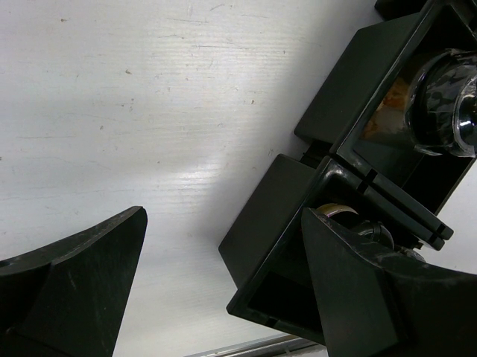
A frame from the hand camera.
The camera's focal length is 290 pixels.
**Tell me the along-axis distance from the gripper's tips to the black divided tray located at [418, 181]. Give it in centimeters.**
Roughly 10.6cm.

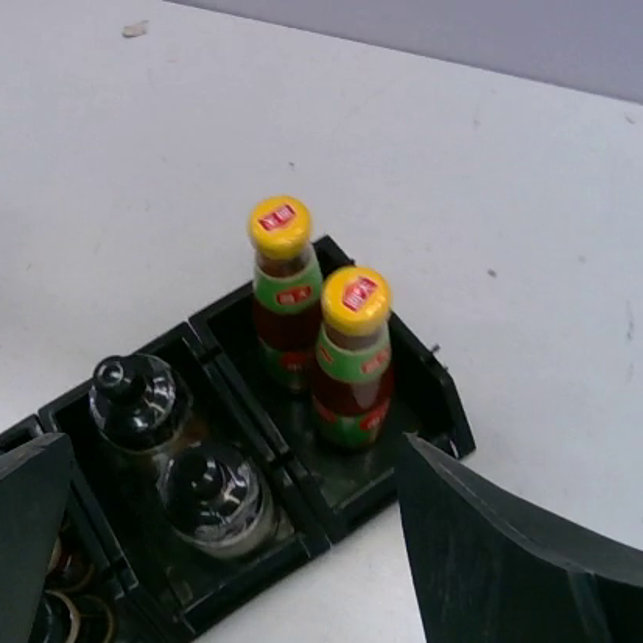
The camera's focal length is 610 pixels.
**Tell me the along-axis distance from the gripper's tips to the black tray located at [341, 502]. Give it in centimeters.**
Roughly 11.1cm.

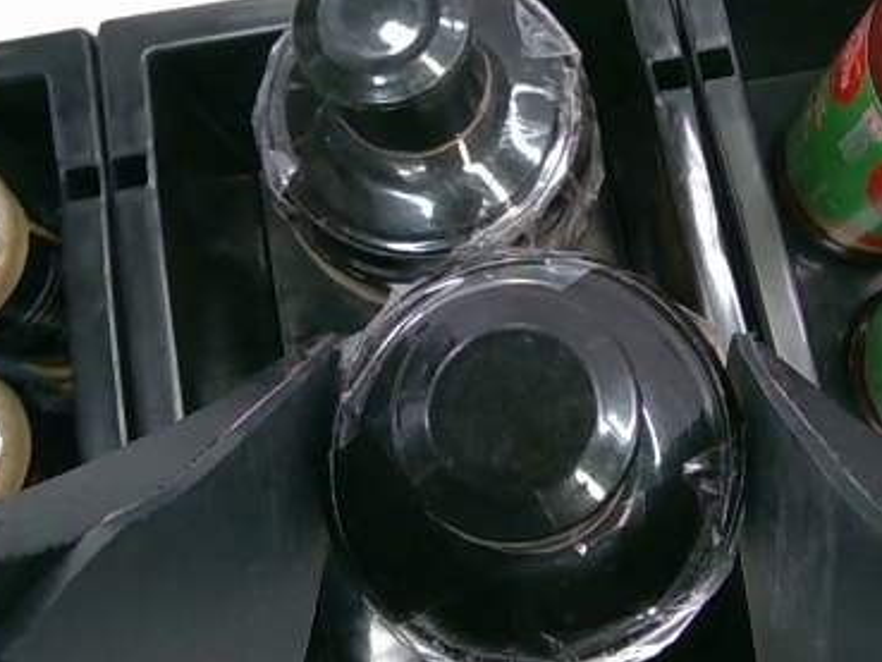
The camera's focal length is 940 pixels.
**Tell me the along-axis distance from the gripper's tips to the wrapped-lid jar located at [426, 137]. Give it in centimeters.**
Roughly 1.8cm.

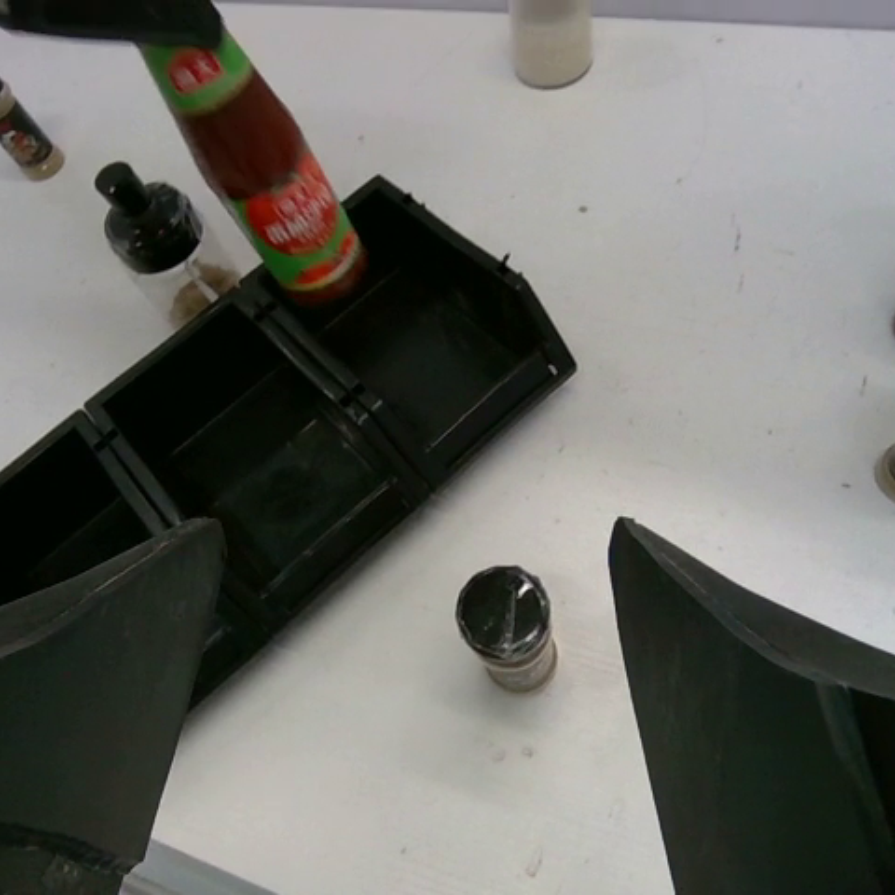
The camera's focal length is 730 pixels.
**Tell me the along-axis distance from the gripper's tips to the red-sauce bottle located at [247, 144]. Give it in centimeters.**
Roughly 24.5cm.

